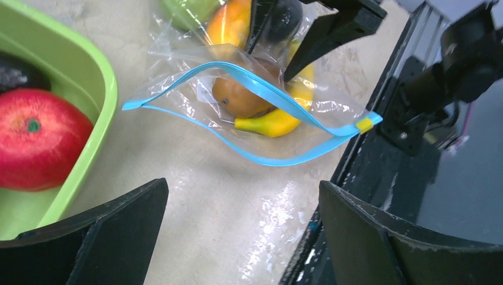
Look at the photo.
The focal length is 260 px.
position of the yellow banana wrt camera, x right, y down, z forward, units centimetres?
Answer:
[2.3, -2.1, 28.9]
From the gripper camera's point of view, where exactly is the red apple? Please answer with x, y, z in centimetres using the axes x right, y down, z forward.
Answer:
[-14.5, -1.1, 17.6]
